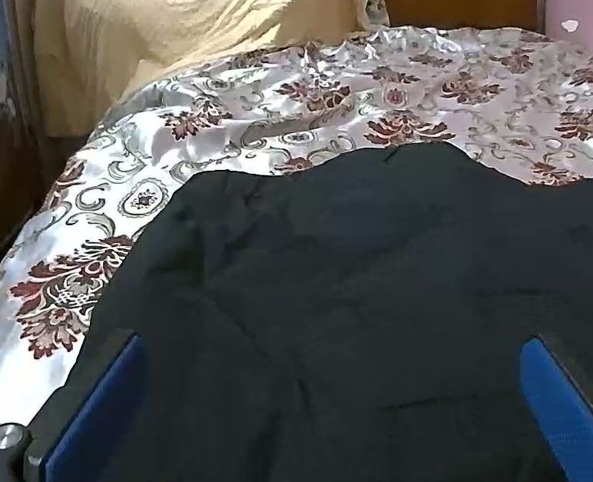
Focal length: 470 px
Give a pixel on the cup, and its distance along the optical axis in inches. Not found.
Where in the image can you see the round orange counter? Not visible.
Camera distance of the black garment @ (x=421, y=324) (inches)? 10.1 inches.
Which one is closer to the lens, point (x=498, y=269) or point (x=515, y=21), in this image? Point (x=498, y=269).
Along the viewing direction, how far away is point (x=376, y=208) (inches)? 13.1 inches.
